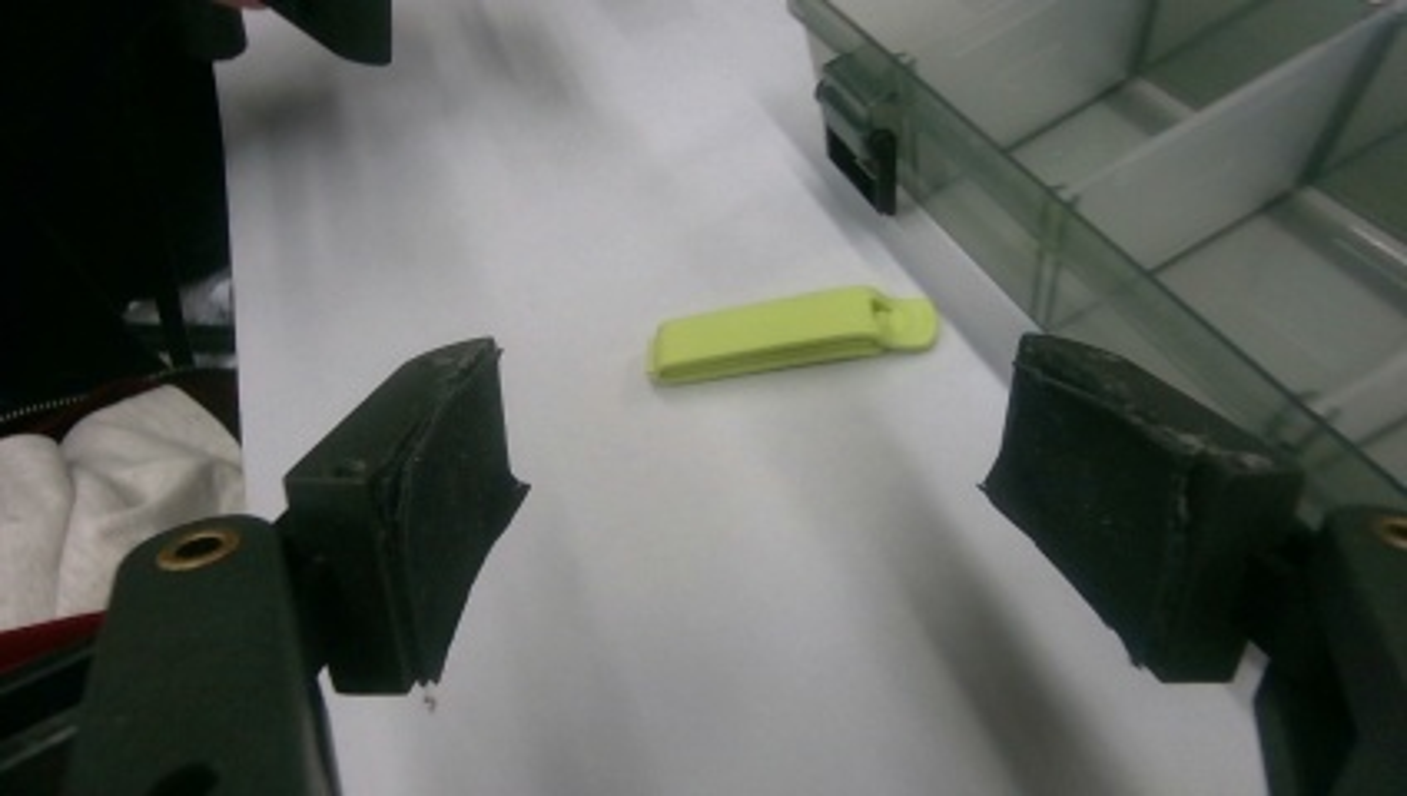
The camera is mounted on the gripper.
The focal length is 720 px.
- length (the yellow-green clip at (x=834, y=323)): 64 millimeters.
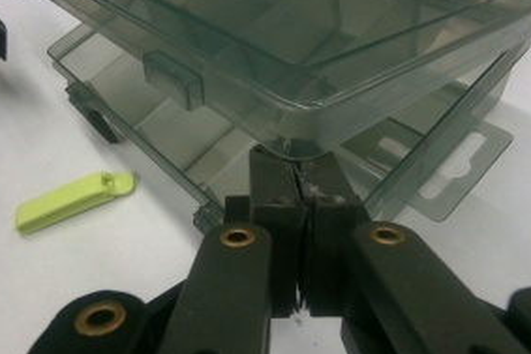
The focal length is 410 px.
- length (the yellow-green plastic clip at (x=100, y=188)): 63 millimeters.
